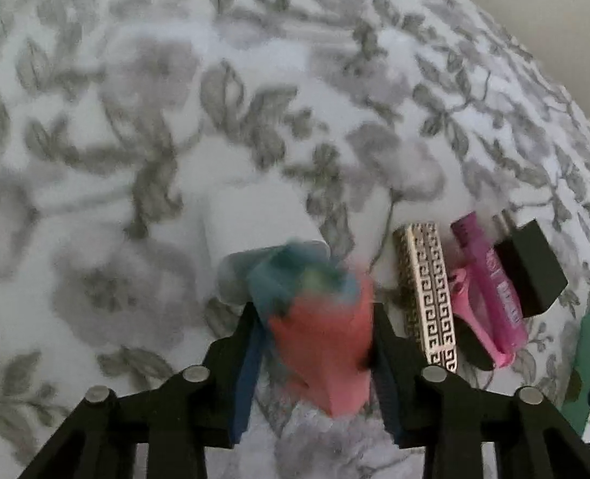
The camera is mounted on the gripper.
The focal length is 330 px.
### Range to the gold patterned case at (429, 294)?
~15.1 centimeters

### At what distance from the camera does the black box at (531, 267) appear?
~15.9 centimeters

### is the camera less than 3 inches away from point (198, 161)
nope

